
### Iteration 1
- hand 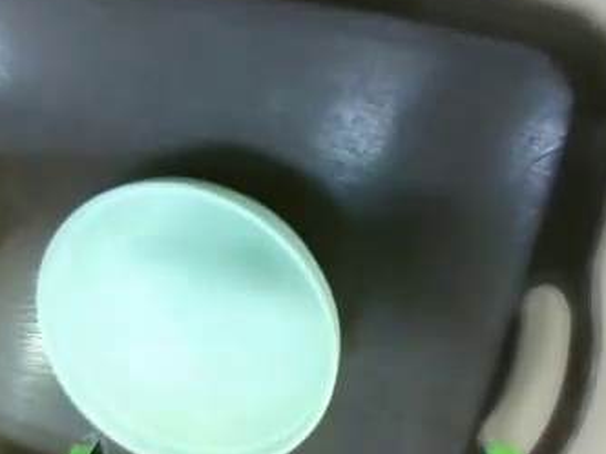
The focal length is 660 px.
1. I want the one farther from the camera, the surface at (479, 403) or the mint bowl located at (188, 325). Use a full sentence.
Comparing how far the surface at (479, 403) and the mint bowl located at (188, 325) are from the camera, the farther is the surface at (479, 403).
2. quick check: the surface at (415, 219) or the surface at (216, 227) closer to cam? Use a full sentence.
Between the surface at (415, 219) and the surface at (216, 227), the one that comes first in depth is the surface at (216, 227).
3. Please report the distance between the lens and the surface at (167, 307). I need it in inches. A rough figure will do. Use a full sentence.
The camera is separated from the surface at (167, 307) by 9 in.
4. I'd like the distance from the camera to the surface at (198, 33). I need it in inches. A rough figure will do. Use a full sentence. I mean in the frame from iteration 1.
From the lens, the surface at (198, 33) is about 10 in away.

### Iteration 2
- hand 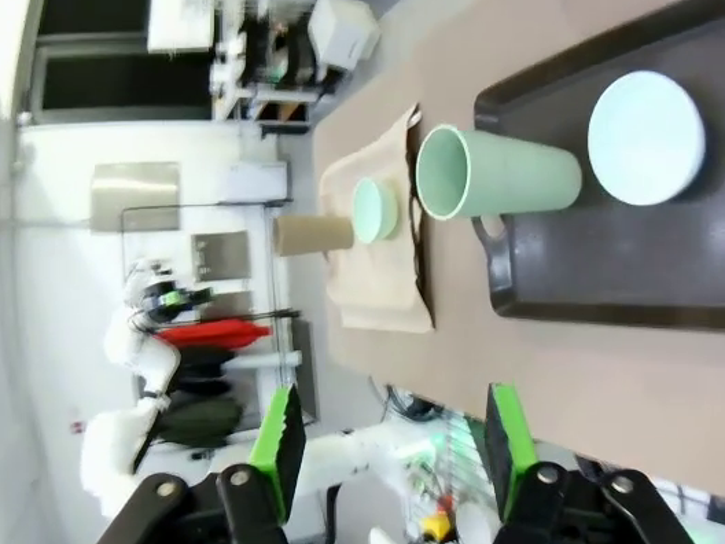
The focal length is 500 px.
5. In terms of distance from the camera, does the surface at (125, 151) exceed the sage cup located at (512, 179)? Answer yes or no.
Yes.
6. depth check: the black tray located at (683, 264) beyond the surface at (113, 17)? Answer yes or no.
No.

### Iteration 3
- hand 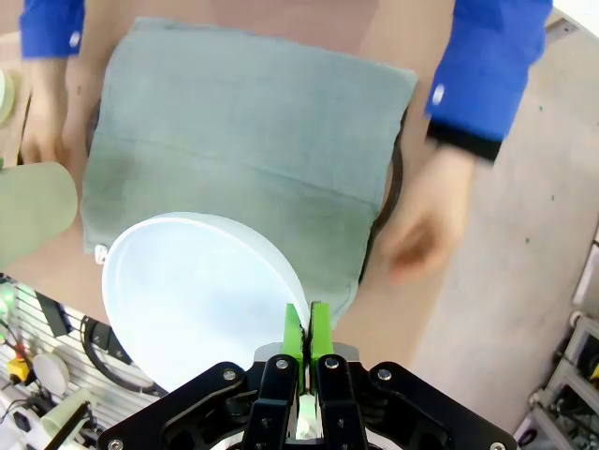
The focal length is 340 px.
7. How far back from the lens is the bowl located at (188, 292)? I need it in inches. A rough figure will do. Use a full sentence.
Looking through the camera, the bowl located at (188, 292) is about 7 in away.
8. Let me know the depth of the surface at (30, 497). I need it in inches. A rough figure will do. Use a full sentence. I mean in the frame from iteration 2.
The surface at (30, 497) sits 123 in from the camera.
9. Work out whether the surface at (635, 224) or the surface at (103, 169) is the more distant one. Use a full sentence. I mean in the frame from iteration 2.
In terms of distance to the camera, between the surface at (635, 224) and the surface at (103, 169) the larger belongs to the surface at (103, 169).

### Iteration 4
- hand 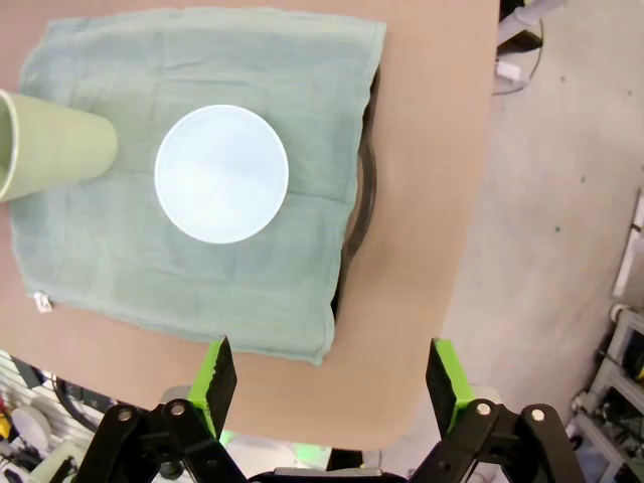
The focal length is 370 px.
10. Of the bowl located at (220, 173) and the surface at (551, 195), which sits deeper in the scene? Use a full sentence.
Between the bowl located at (220, 173) and the surface at (551, 195), the object deeper in the scene is the surface at (551, 195).
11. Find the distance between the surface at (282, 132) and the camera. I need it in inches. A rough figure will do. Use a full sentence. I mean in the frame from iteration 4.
From where the picture was taken, the surface at (282, 132) is about 13 in away.
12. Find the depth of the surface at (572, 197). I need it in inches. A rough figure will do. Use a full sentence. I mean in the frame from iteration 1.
The distance from the camera to the surface at (572, 197) is 9 in.
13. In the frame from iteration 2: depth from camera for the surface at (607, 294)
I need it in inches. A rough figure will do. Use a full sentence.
From the lens, the surface at (607, 294) is about 18 in away.
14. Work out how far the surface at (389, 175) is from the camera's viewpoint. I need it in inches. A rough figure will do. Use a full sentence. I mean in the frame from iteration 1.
The surface at (389, 175) has a depth from the camera of 10 in.
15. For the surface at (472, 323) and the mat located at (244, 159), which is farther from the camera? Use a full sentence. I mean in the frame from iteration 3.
Given the surface at (472, 323) and the mat located at (244, 159), the farther one from the lens is the surface at (472, 323).
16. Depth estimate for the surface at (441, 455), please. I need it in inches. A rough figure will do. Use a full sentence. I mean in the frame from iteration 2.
Seen from the camera, the surface at (441, 455) lies at a depth of 41 in.
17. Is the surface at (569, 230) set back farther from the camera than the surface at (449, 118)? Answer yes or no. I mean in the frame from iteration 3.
Yes.
